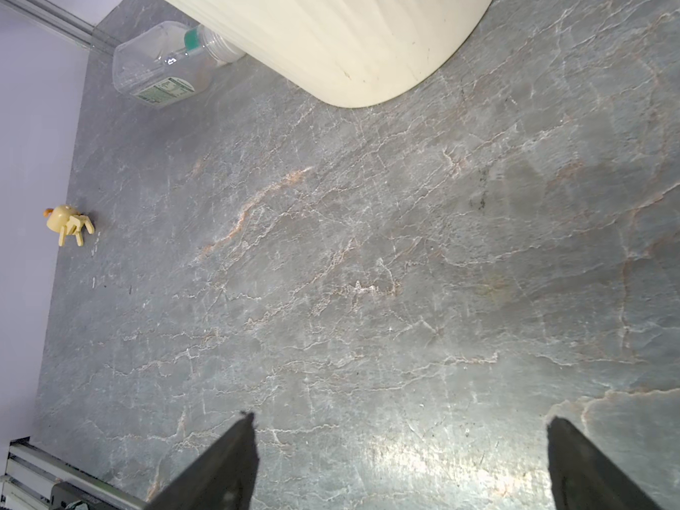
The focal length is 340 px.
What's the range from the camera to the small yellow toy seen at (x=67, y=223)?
It's 612 mm away.
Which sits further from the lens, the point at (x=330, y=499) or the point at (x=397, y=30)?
The farther one is the point at (x=330, y=499).
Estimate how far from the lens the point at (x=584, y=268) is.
Roughly 164 mm from the viewpoint.
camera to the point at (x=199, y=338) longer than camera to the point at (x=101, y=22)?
no
